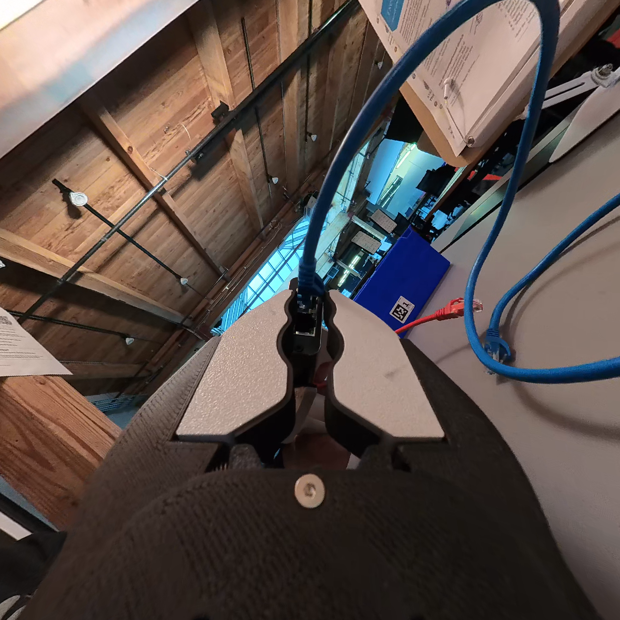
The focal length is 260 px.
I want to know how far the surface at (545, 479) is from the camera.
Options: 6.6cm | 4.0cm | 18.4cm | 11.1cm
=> 11.1cm
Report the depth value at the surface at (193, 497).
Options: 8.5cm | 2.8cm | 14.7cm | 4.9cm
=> 4.9cm
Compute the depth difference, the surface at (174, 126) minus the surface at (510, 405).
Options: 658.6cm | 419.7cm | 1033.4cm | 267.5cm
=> 267.5cm
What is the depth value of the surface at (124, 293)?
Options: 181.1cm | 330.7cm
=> 330.7cm
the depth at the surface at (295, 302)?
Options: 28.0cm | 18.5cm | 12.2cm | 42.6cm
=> 12.2cm
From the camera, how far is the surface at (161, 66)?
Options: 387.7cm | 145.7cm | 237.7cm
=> 237.7cm
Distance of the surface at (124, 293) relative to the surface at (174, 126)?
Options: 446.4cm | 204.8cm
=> 204.8cm
